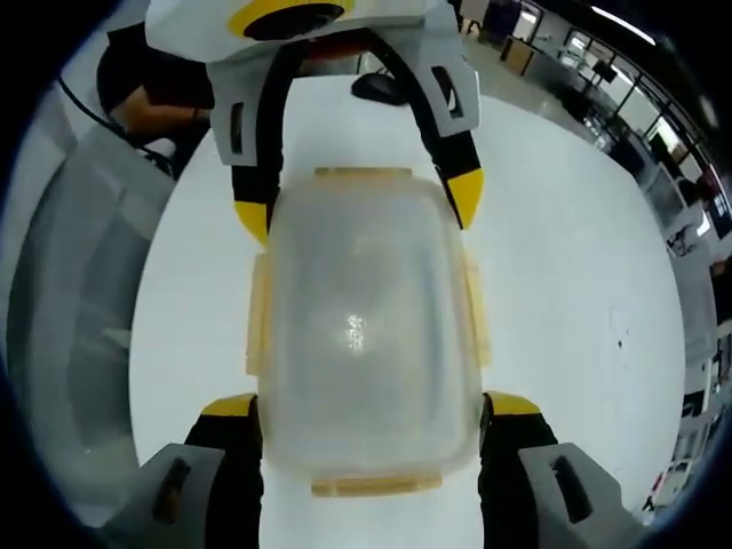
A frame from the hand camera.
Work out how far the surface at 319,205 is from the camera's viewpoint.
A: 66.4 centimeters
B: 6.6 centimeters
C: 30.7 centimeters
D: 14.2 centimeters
D
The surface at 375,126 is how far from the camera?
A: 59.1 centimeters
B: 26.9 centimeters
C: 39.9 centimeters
B
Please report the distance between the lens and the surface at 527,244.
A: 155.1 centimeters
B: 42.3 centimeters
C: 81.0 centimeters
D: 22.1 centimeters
D
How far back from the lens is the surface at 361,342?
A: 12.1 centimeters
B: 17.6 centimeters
A
